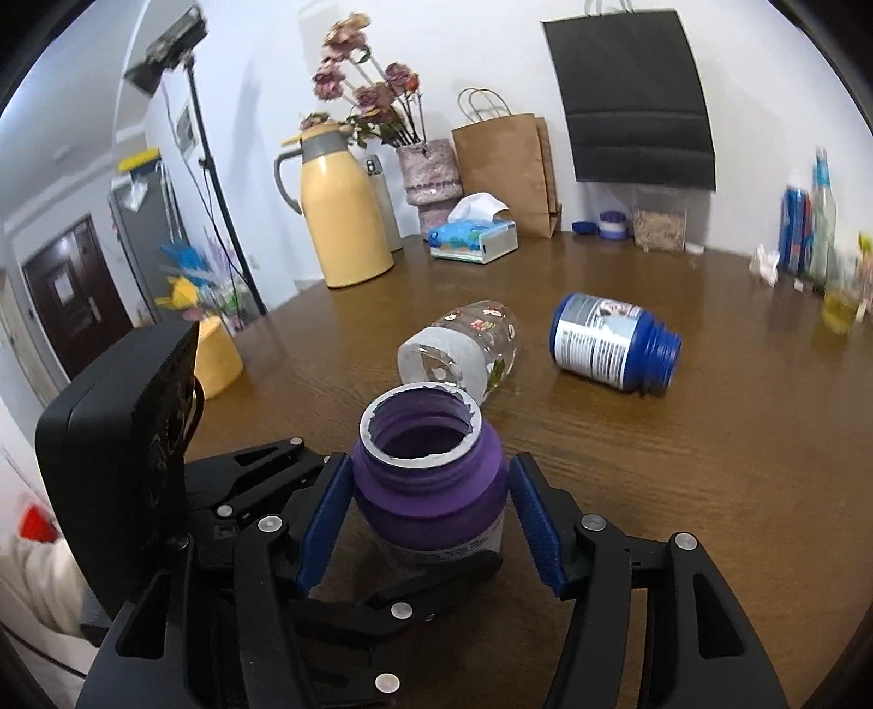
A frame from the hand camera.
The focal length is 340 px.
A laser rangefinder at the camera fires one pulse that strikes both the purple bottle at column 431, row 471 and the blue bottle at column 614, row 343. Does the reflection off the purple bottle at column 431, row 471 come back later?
No
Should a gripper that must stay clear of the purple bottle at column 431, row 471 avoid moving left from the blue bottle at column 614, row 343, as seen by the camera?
Yes
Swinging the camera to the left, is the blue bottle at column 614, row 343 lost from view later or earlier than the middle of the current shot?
Earlier
